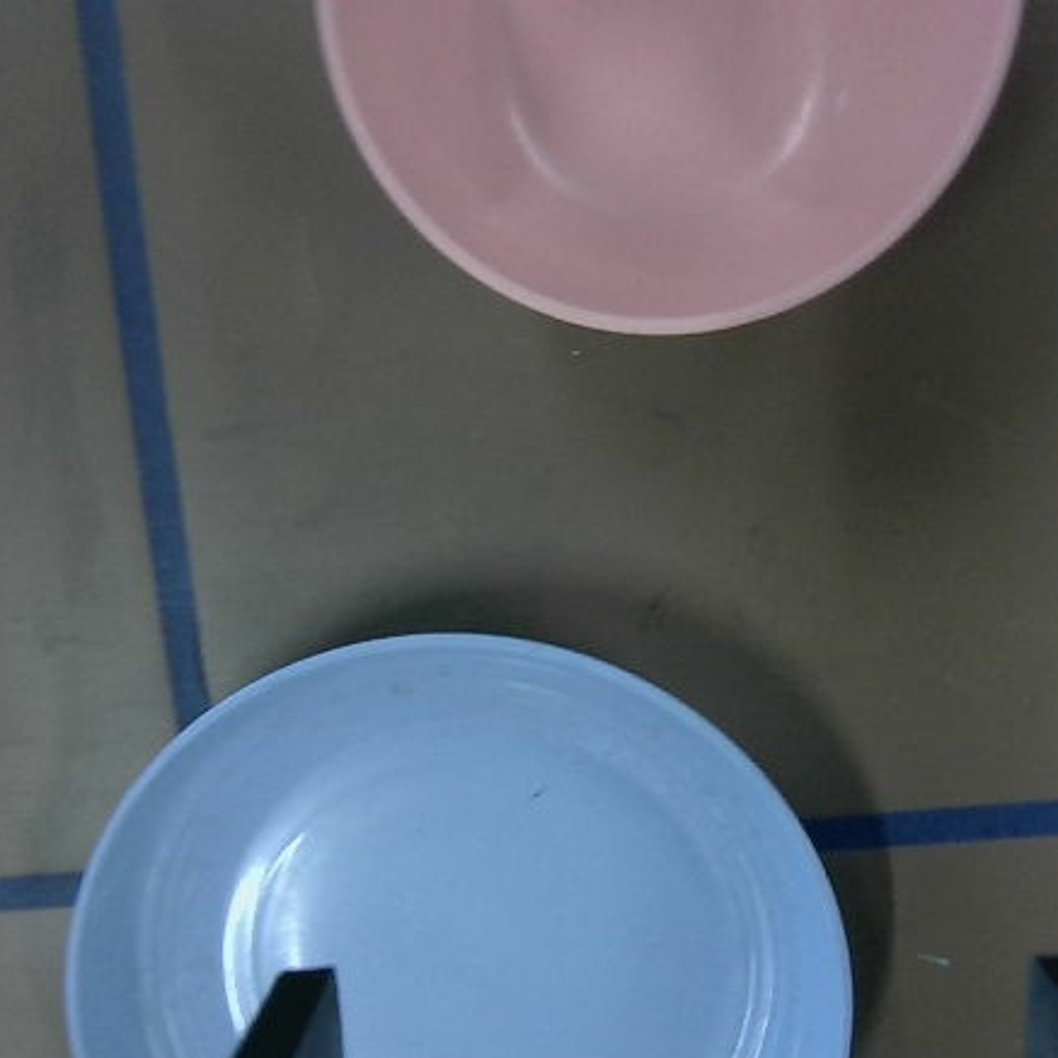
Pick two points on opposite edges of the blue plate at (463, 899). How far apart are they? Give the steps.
Physical size ≈ 19.1 cm
Opposite edges: (78, 898), (836, 898)
Size in the image = 836 - 78 = 758 px
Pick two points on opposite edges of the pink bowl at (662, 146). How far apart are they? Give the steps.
Physical size ≈ 12.1 cm
Opposite edges: (369, 167), (959, 167)
Size in the image = 959 - 369 = 590 px
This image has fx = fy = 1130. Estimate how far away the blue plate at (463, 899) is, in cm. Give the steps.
Distance = focal length · physical size / size in the image = 1130 · 19.1 / 758 = 28.5 cm
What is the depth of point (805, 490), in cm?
28.9
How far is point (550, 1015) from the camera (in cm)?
30.9
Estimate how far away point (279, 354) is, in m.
0.286
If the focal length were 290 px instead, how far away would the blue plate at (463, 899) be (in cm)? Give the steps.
Distance = focal length · physical size / size in the image = 290 · 19.1 / 758 = 7.3 cm
